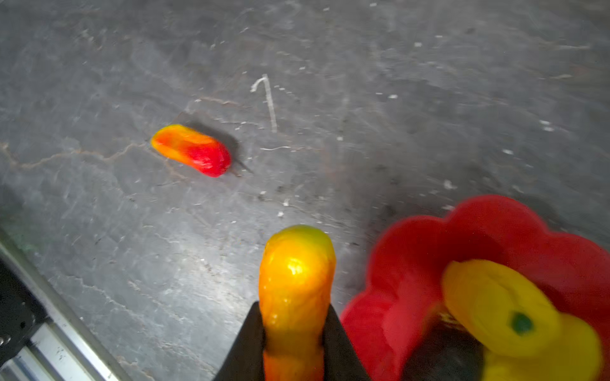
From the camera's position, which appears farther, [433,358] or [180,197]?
[180,197]

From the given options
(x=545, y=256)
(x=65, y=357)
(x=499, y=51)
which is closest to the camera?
(x=545, y=256)

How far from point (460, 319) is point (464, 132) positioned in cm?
18.1

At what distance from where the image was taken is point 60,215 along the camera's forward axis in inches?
9.65

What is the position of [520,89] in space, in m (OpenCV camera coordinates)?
(0.258, -0.108, 0.244)

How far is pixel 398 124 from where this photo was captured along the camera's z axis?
24.3cm

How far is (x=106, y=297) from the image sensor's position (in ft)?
0.765

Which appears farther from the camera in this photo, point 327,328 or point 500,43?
point 500,43

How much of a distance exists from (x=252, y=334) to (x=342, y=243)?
0.558 feet

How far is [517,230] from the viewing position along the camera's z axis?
0.195m

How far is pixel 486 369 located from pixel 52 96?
20.58 inches

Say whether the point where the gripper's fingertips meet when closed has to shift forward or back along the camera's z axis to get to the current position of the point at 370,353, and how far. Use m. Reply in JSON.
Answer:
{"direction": "forward", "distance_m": 0.105}

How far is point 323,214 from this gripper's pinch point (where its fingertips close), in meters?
0.145

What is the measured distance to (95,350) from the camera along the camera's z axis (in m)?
0.227

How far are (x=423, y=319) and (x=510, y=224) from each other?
11.6 centimetres

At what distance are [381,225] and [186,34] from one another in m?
0.316

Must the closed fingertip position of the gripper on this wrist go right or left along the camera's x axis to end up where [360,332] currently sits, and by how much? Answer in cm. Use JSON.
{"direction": "right", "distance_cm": 6.1}

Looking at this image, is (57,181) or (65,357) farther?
(57,181)

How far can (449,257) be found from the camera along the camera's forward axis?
207 mm

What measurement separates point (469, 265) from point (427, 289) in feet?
0.141

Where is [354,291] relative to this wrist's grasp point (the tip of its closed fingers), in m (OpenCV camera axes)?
(0.063, 0.050, 0.130)

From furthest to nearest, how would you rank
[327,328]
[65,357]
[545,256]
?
[65,357]
[545,256]
[327,328]

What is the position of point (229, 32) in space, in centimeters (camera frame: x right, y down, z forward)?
(-8.1, -18.1, 26.3)

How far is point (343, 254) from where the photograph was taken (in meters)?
0.228

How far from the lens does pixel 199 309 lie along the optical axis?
0.227m

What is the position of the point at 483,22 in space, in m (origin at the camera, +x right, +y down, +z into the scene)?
(0.224, -0.187, 0.254)

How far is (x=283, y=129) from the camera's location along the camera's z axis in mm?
246
